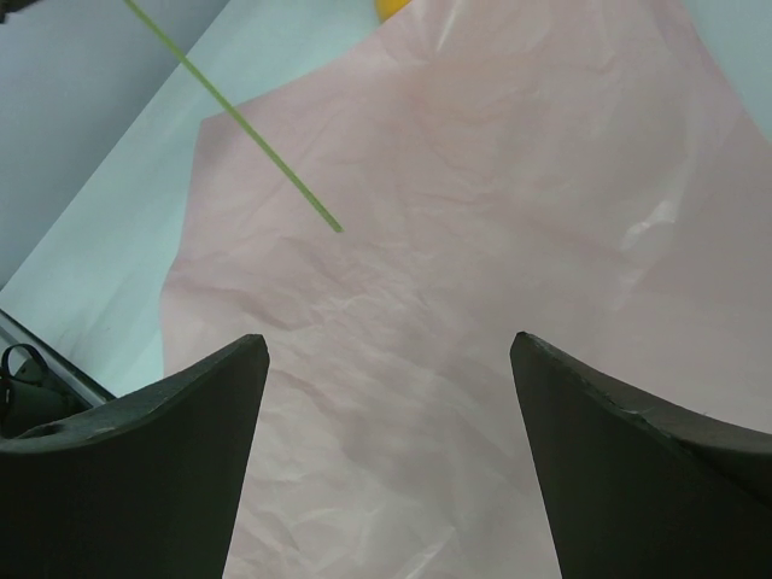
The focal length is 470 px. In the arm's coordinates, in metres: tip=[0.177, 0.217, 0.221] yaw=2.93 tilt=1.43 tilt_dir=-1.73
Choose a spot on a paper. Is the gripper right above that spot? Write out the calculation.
Paper: pixel (548, 169)
Spot straight below the gripper: (500, 452)
Gap right in the picture: about 0.070 m
Gap up in the picture: about 0.223 m
Picture right, in the arm's axes = (cos(yaw), sin(yaw)) = (cos(2.93), sin(2.93)) = (-0.978, 0.210)
Picture up, in the arm's axes = (-sin(yaw), cos(yaw)) = (-0.210, -0.978)
Move = gap right * picture right + gap up * picture up = 0.070 * (-0.978, 0.210) + 0.223 * (-0.210, -0.978) = (-0.115, -0.203) m
Target = tip + move = (0.177, 0.217) + (-0.115, -0.203) = (0.062, 0.014) m
Distance to move = sqrt((-0.115)^2 + (-0.203)^2) = 0.233 m
Lined up (within 0.02 m)? 0.233 >= 0.02, so no
